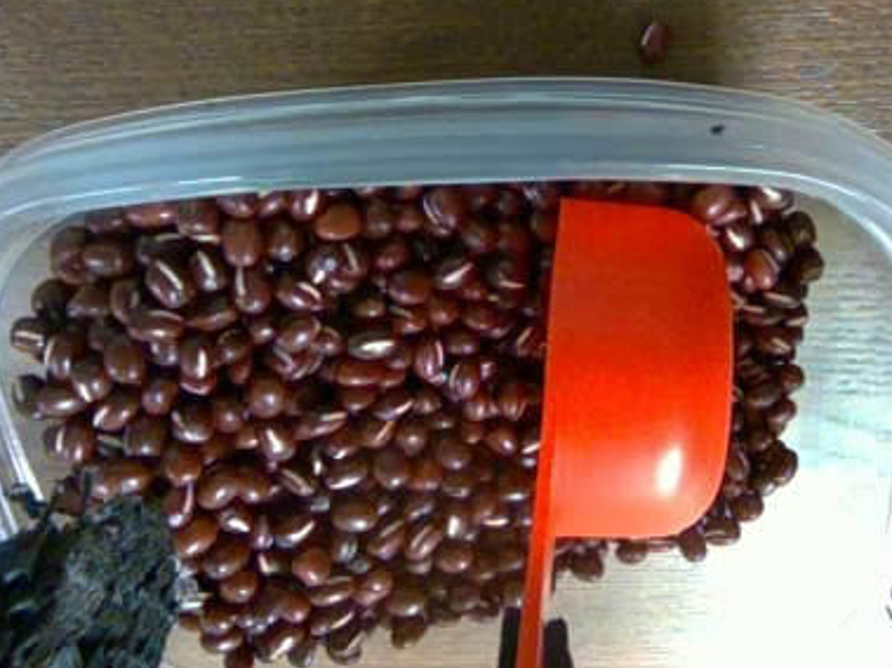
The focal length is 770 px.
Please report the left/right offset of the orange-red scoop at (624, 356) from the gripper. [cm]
Just about 1.1 centimeters right.
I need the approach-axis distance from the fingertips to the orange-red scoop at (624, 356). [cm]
Around 2.5 centimeters to go.
